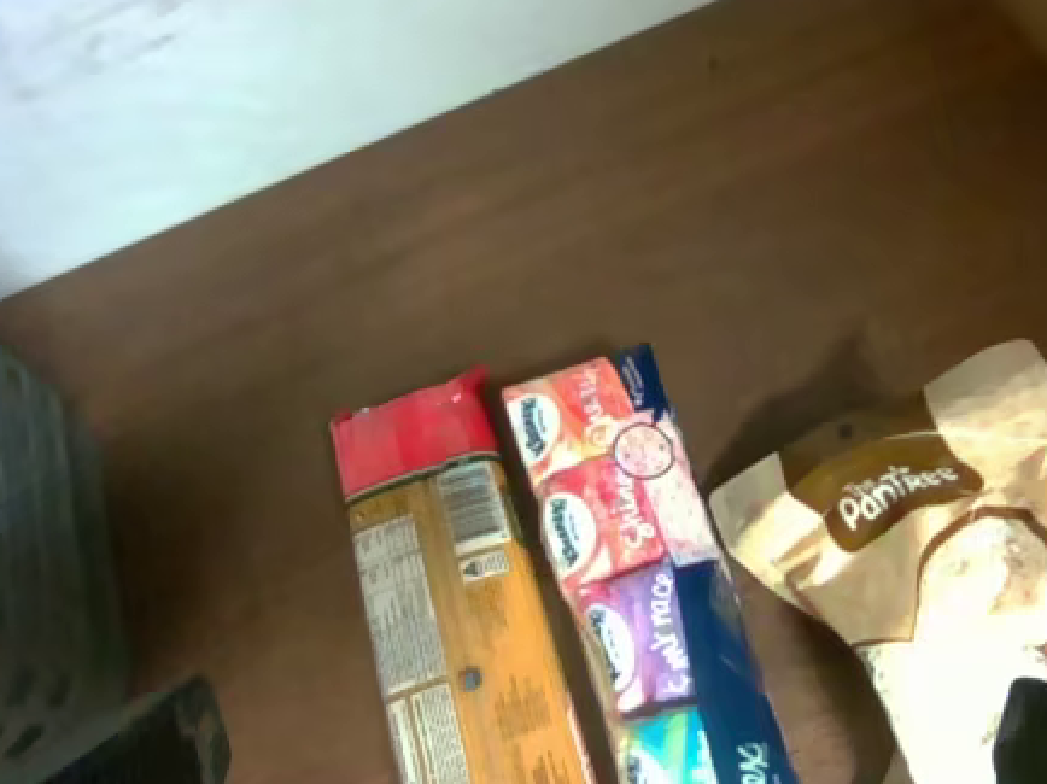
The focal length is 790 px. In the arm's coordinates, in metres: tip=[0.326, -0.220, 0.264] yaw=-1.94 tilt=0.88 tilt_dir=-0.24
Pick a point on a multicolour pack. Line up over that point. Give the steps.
Multicolour pack: at (708, 782)
Spot straight below the gripper: (702, 769)
Gap right in the picture ≈ 0.002 m
Gap up in the picture ≈ -0.005 m
Picture right, in the arm's axes = (cos(yaw), sin(yaw)) = (cos(-1.94), sin(-1.94)) = (-0.361, -0.933)
Picture up, in the arm's axes = (-sin(yaw), cos(yaw)) = (0.933, -0.361)
Move = gap right * picture right + gap up * picture up = 0.002 * (-0.361, -0.933) + (-0.005) * (0.933, -0.361) = (-0.005, 0.000) m
Goal = tip + move = (0.326, -0.220) + (-0.005, 0.000) = (0.321, -0.220) m
Distance to move = sqrt((-0.005)^2 + 0.000^2) = 0.005 m
Already lined up (within 0.02 m)? 0.005 < 0.02, so yes
